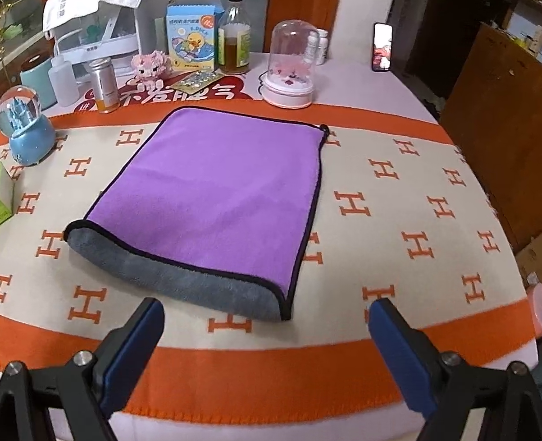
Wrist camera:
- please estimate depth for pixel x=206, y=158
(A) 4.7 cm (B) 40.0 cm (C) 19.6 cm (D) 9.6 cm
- (B) 40.0 cm
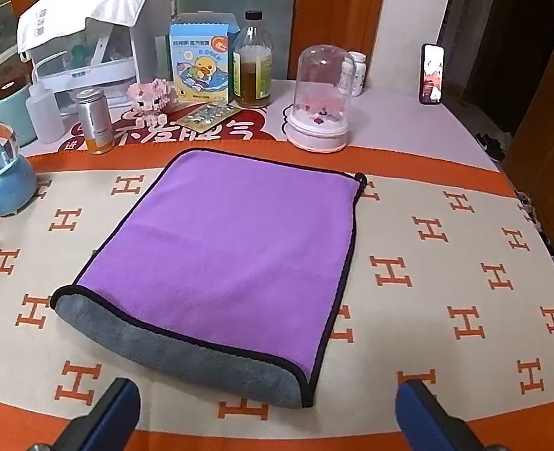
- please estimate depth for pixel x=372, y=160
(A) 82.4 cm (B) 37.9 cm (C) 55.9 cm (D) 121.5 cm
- (C) 55.9 cm
